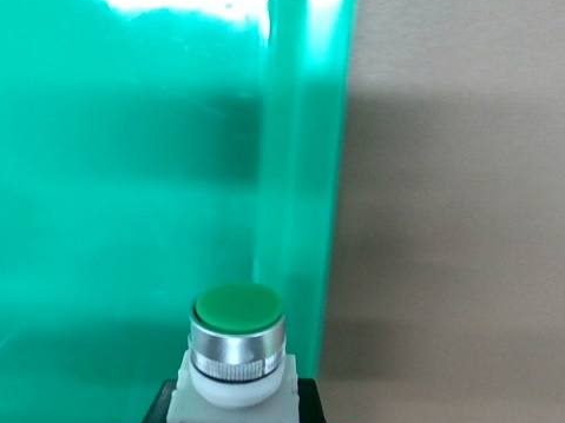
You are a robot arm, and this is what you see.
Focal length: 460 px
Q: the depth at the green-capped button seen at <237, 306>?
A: About 13.0 cm
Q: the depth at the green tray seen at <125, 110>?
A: About 16.5 cm
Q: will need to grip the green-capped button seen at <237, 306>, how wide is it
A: About 2.5 cm
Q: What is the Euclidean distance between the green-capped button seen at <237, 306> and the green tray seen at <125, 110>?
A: About 8.5 cm
